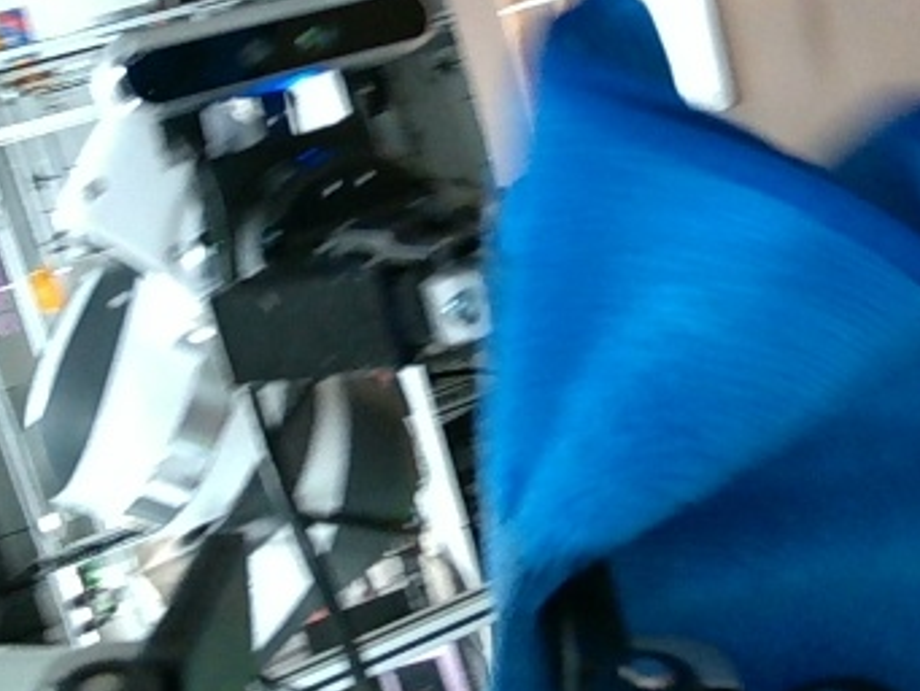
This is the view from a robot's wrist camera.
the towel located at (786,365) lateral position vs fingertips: 0.05 m to the right.
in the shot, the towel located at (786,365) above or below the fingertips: Above.
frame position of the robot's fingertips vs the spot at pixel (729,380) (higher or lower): Lower.
